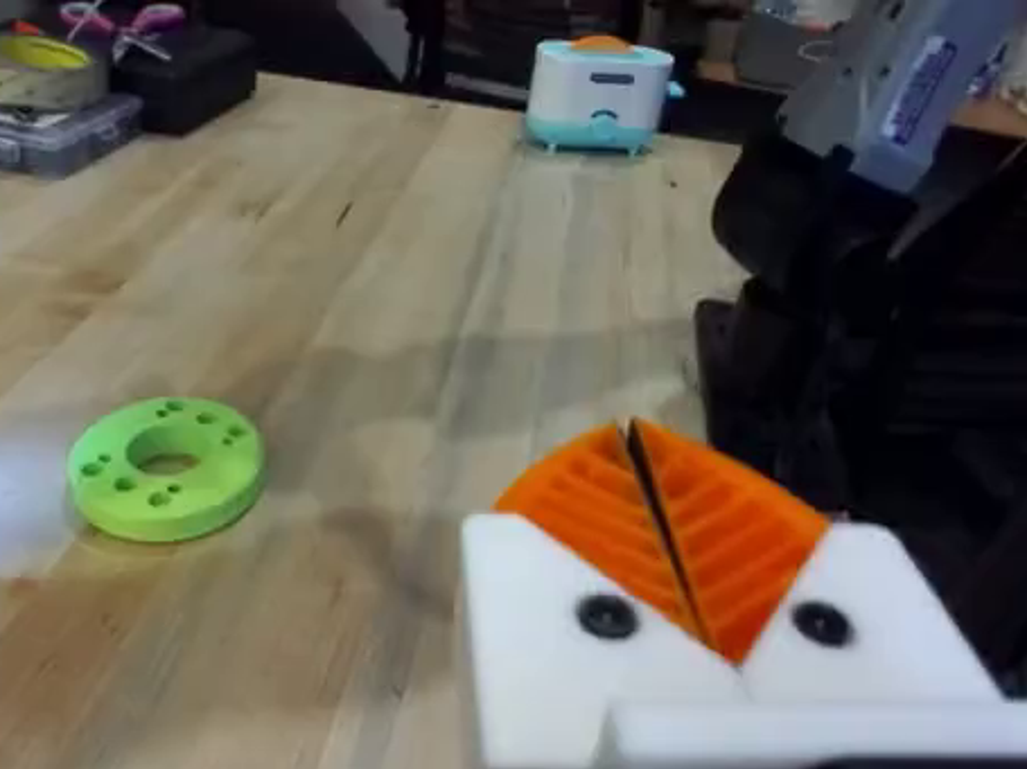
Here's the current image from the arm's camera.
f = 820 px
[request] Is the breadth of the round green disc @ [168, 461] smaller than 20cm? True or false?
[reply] true
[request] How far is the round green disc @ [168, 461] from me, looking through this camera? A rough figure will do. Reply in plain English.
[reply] The round green disc @ [168, 461] has a depth from the camera of 41cm.
